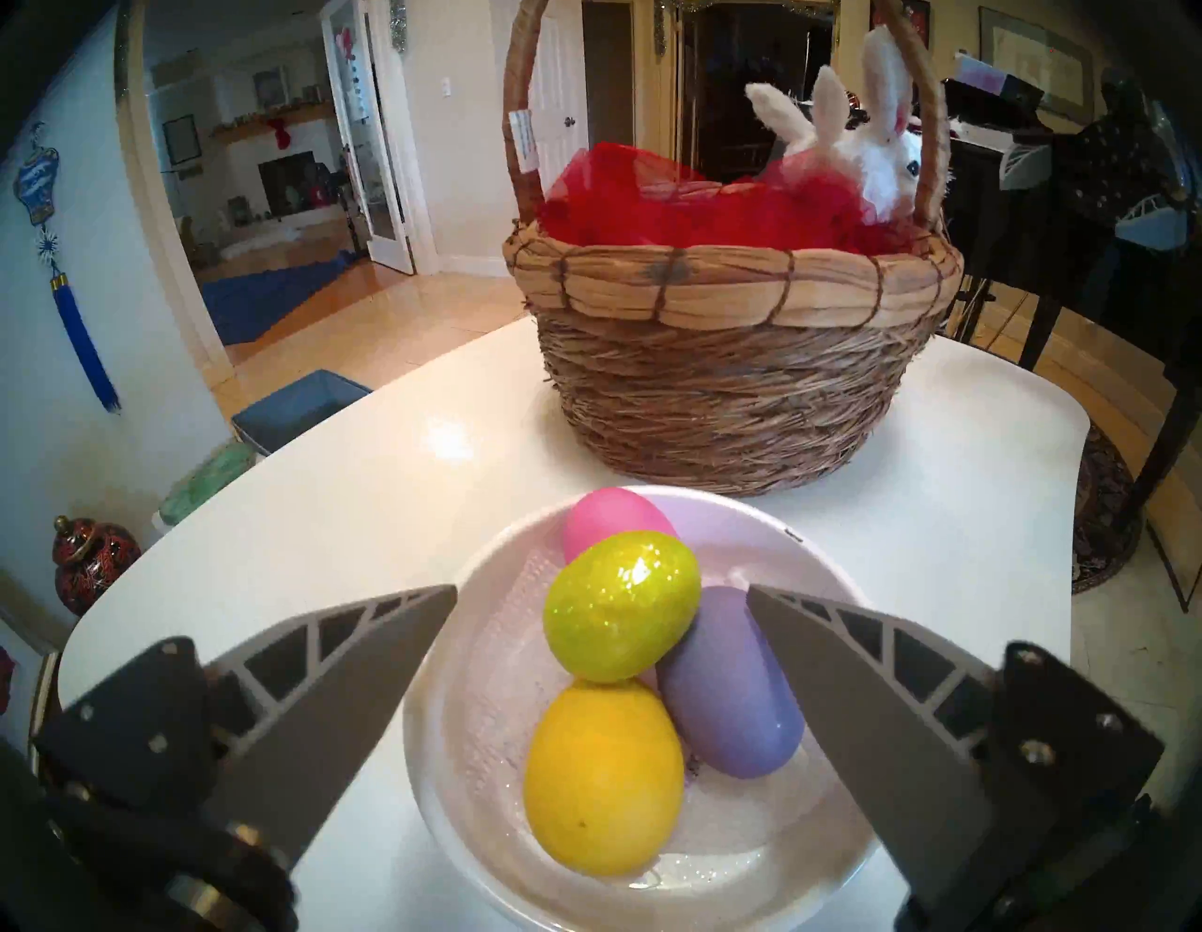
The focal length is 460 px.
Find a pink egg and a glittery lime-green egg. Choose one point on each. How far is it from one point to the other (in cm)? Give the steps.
Pink egg: at (608, 516), depth: about 14.9 cm
Glittery lime-green egg: at (621, 604), depth: about 10.8 cm
Gap in the image plane: about 1.6 cm
Depth gap = 14.9 - 10.8 = 4.1 cm
Total distance = sqrt(gap in the image plane^2 + depth gap^2) = sqrt(1.6^2 + 4.1^2) = 4.4 cm
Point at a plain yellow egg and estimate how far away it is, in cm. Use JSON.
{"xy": [603, 777], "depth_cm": 9.6}
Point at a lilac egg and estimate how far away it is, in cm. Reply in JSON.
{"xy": [729, 689], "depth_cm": 11.2}
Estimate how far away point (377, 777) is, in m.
0.143
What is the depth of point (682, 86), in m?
3.615
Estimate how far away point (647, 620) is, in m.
0.108
